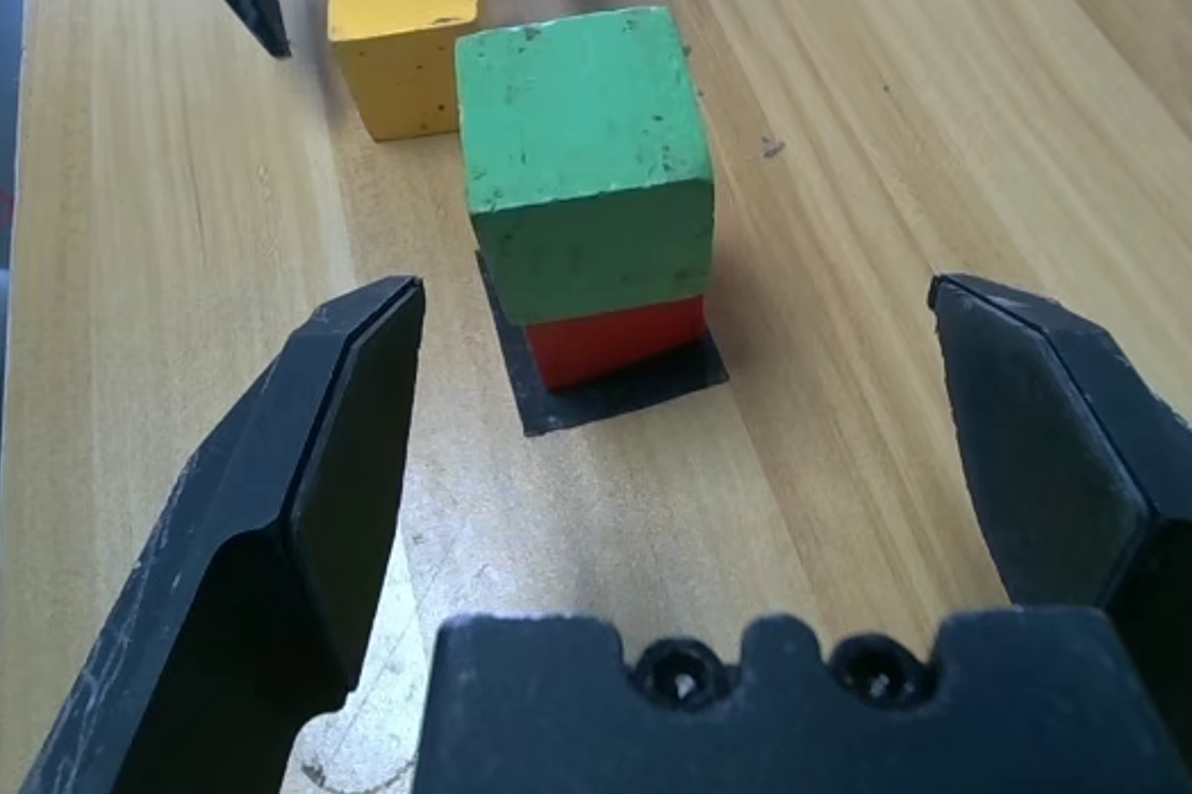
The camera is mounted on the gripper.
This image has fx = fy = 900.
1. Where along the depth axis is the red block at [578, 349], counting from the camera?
Somewhere near 18.9 cm.
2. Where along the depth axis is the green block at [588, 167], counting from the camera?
Somewhere near 13.9 cm.
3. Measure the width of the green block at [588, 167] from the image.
Probably around 3.8 cm.
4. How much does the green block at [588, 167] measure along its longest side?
My estimate is 5.3 cm.
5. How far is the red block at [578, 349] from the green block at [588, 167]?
About 5.9 cm, straight-line.
